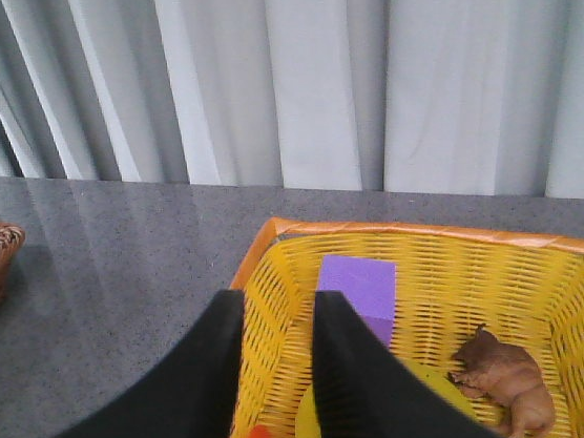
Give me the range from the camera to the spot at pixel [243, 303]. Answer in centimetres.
About 10.6 cm from the camera.
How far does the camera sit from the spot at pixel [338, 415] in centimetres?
About 8.2 cm from the camera.
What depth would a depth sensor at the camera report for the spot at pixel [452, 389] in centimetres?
Estimated at 34.1 cm.
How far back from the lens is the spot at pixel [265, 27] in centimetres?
About 60.3 cm.
